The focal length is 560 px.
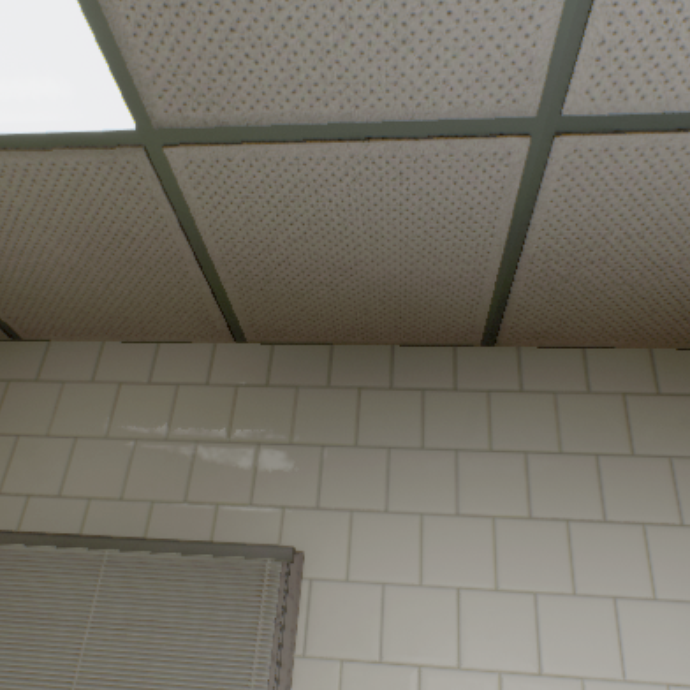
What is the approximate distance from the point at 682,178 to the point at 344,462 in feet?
4.40

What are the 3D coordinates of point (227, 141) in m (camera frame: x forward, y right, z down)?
(1.57, -0.31, -0.52)

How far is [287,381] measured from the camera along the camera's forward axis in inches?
90.0

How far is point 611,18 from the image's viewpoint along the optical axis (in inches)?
48.8

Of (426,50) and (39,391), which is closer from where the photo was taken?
(426,50)

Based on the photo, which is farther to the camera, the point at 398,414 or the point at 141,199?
the point at 398,414

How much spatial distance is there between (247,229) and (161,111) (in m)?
0.42

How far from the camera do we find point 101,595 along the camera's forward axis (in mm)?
1801

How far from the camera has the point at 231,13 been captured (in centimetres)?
128

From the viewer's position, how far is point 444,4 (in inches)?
48.9

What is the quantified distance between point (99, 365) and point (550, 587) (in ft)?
6.46

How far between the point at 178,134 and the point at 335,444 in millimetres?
1148

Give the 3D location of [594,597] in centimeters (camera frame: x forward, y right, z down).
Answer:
(174, 81, 83)

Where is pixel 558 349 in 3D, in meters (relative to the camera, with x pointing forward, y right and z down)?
(2.26, 0.85, 0.03)

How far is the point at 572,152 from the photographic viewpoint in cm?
150

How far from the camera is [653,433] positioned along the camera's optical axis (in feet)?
6.67

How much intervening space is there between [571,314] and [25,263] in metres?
1.94

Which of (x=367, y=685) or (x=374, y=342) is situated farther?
(x=374, y=342)

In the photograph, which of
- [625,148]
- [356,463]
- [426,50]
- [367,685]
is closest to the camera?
[426,50]

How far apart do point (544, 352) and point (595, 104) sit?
106 centimetres

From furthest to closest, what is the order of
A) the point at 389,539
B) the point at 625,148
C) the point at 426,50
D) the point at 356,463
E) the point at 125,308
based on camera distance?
the point at 125,308
the point at 356,463
the point at 389,539
the point at 625,148
the point at 426,50

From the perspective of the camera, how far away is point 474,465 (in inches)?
79.7

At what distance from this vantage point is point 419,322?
7.10ft
